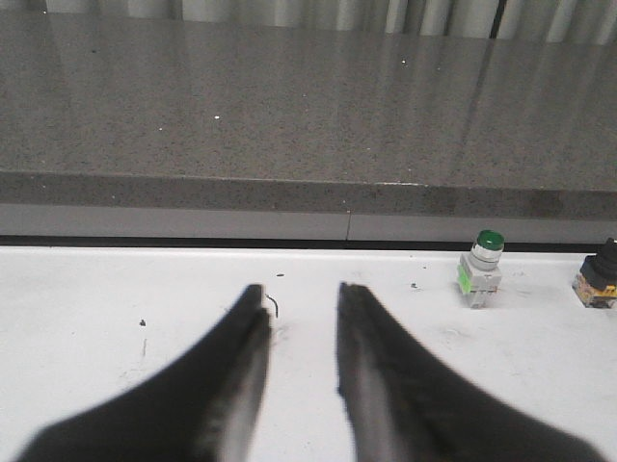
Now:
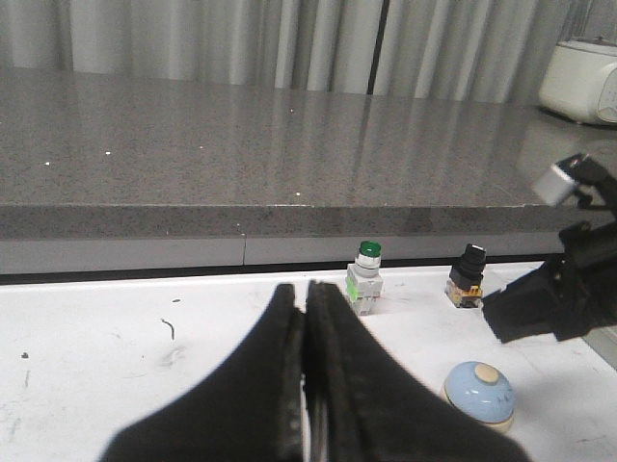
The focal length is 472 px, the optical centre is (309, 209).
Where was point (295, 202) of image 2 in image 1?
[406, 180]
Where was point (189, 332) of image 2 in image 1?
[292, 311]
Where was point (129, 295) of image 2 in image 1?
[236, 266]
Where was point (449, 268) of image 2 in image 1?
[581, 259]
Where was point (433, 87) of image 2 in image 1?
[570, 28]
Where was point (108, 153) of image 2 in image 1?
[217, 117]
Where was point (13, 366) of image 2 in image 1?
[133, 333]
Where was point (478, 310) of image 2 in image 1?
[611, 312]
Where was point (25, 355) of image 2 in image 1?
[143, 323]
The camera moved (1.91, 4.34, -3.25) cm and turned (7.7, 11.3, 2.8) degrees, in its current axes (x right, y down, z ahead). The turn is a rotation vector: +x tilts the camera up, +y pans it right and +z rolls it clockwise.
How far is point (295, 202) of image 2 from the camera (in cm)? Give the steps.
In image 1: (406, 180)
Lens distortion: small
With the camera's turn undone = (406, 180) rotated by (-7.7, -11.3, -2.8) degrees = (312, 241)
Parallax in y = 241 - 202 = 39 px
Pixels from centre = 241 - 209 = 32 px
Depth = (focal length · move down - pixels from centre · move ahead) / parallax = (472 · 4.34 - 32 · (-3.25)) / 39 = (2048.48 - (-104)) / 39 = 2152.48 / 39 = 55.2 cm
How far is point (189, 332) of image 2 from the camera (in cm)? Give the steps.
In image 1: (292, 311)
Lens distortion: small
With the camera's turn undone = (292, 311) rotated by (-7.7, -11.3, -2.8) degrees = (201, 387)
Parallax in y = 387 - 332 = 55 px
Pixels from centre = 387 - 209 = 178 px
Depth = (focal length · move down - pixels from centre · move ahead) / parallax = (472 · 4.34 - 178 · (-3.25)) / 55 = (2048.48 - (-578.5)) / 55 = 2626.98 / 55 = 47.8 cm
